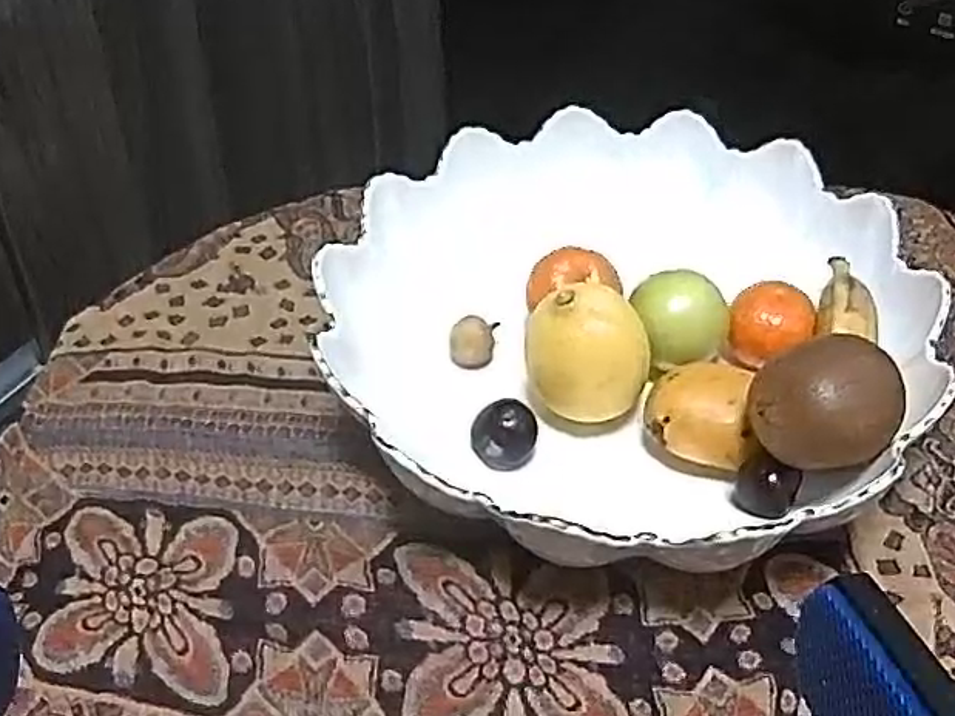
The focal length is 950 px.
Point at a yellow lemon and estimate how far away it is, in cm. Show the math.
Position in the image: (585, 352)
Edges: (587, 280), (587, 428)
Span in pixels = 428 − 280 = 148 px
Physical span ≈ 6.4 cm
Depth = focal length × physical span ÷ span in pixels = 950 × 6.4 ÷ 148 = 41.1 cm
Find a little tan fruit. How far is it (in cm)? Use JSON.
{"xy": [469, 340], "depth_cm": 44.2}
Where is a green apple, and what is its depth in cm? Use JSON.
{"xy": [678, 314], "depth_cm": 41.5}
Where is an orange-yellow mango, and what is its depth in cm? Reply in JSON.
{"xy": [701, 417], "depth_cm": 37.6}
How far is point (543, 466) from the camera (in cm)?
40.4
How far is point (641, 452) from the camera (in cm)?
40.5
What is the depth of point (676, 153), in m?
0.502
